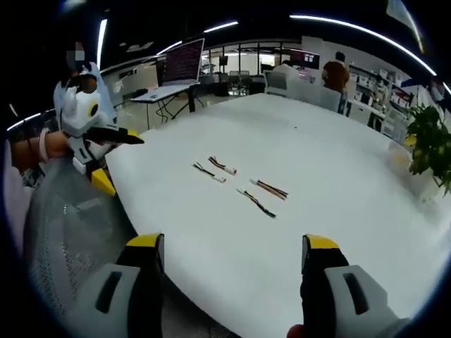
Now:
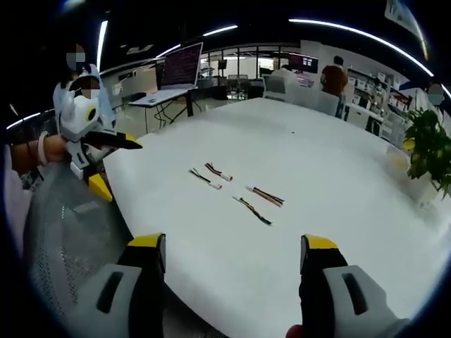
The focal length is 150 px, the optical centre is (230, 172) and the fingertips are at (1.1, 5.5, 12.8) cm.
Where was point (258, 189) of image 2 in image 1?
[262, 182]
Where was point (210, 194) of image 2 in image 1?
[213, 188]
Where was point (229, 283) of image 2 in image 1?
[231, 277]
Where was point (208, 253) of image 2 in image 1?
[210, 247]
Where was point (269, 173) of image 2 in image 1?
[272, 167]
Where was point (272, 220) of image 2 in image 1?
[276, 212]
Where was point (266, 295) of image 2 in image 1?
[269, 289]
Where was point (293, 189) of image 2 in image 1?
[296, 182]
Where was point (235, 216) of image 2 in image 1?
[239, 209]
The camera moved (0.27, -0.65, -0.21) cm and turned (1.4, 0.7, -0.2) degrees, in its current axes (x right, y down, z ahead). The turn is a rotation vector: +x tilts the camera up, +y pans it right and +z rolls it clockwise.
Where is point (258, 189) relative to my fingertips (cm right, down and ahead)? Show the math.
In image 1: (262, 182)
Lens distortion: small
Corrected for the turn = (262, 182) rotated by (-1.4, -0.7, 0.2) degrees = (260, 186)
Disparity in y = 186 - 189 = -3 px, too small to triangulate
Depth ≈ 29.7 cm
Right of the camera ≈ 5.7 cm
Down from the camera ≈ 3.4 cm
From the fingertips = (right, down, depth) - fingertips = (5.7, 3.4, 29.7) - (1.1, 5.5, 12.8) = (4.6, -2.1, 16.9) cm
Between the fingers? no
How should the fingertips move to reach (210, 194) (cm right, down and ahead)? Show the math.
In image 1: (213, 188)
Lens distortion: small
Corrected for the turn = (213, 188) rotated by (-1.4, -0.7, 0.2) degrees = (211, 192)
Disparity in y = 192 - 194 = -2 px, too small to triangulate
Depth ≈ 29.4 cm
Right of the camera ≈ -4.0 cm
Down from the camera ≈ 4.5 cm
From the fingertips = (right, down, depth) - fingertips = (-4.0, 4.5, 29.4) - (1.1, 5.5, 12.8) = (-5.1, -1.0, 16.6) cm
Between the fingers? no
